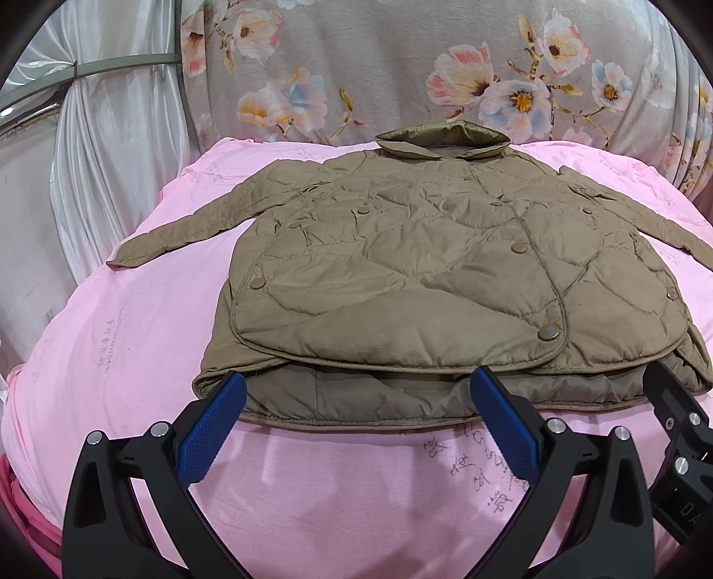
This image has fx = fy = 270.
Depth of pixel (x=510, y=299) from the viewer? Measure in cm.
Looks like 15 cm.

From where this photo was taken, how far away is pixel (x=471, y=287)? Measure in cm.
Roughly 17 cm.

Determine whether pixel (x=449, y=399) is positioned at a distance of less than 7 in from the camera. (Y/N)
Y

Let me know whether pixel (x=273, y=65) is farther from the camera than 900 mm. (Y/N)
N

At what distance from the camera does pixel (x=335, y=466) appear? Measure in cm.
Roughly 13 cm.

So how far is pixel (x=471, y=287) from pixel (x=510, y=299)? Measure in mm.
It's about 27 mm.

